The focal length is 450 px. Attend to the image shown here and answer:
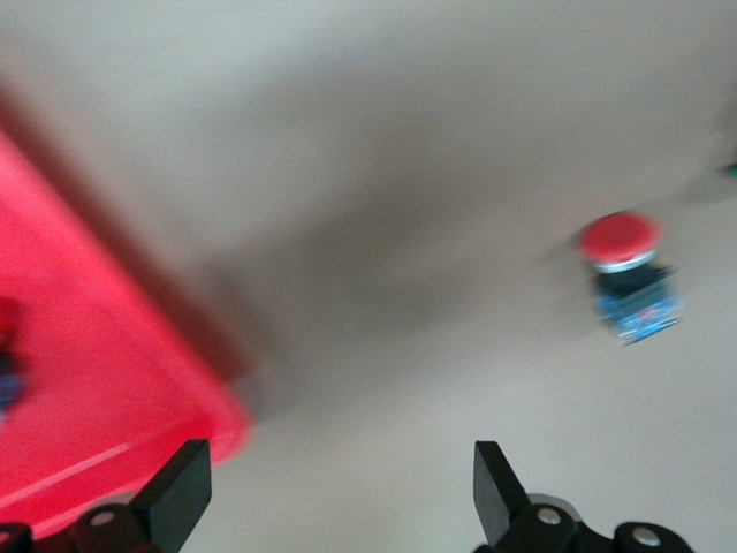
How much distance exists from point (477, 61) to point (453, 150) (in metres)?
0.044

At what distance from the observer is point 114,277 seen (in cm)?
22.9

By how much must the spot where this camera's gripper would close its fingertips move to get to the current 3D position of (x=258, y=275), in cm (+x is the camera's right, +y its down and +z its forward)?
(-5.6, -6.6, 9.6)

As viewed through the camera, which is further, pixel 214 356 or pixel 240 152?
pixel 214 356

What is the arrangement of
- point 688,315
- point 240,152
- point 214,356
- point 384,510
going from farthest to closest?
point 384,510
point 688,315
point 214,356
point 240,152

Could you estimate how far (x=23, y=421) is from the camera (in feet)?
0.954

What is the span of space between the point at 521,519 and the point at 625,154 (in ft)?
0.733

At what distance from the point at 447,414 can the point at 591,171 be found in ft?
0.631

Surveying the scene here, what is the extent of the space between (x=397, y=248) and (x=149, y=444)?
221mm

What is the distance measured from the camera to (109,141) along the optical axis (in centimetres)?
21.7

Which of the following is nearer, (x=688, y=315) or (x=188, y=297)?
(x=188, y=297)

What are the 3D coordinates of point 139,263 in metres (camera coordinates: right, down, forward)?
(-0.130, -0.010, 0.248)

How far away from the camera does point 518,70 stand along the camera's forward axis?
0.224m

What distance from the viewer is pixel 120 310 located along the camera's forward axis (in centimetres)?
26.0

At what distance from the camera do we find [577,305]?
299 mm

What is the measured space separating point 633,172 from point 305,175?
189mm

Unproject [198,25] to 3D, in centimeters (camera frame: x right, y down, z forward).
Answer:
(-7.8, -11.5, 20.0)

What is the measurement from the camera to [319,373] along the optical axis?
299mm

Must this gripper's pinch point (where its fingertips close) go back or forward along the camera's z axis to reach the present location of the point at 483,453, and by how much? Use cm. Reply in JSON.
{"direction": "back", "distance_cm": 2.5}

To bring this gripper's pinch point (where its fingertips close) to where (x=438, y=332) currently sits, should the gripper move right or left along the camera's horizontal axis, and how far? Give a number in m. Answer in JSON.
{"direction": "right", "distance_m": 0.054}

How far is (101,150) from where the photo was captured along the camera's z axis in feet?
0.717

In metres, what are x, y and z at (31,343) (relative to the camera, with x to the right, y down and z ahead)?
(-0.204, 0.037, 0.265)

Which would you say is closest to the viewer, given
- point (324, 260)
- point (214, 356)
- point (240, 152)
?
point (240, 152)

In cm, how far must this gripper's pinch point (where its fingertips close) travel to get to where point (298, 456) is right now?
18.9

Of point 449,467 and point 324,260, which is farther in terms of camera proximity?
point 449,467

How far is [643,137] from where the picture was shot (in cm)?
24.8

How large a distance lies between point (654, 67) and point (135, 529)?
0.293m
